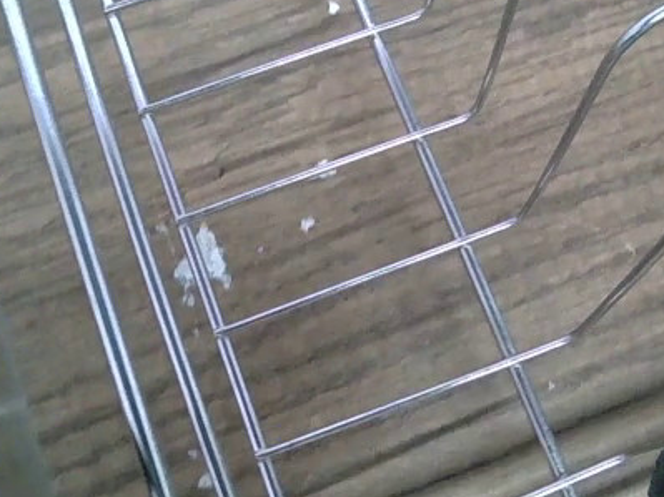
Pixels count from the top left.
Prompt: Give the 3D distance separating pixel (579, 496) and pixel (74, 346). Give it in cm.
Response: 14.2 cm

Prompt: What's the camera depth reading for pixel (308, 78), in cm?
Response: 19.7 cm

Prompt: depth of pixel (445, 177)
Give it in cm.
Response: 19.2 cm

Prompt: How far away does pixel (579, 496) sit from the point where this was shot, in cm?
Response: 17.2 cm

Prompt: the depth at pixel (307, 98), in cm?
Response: 19.5 cm

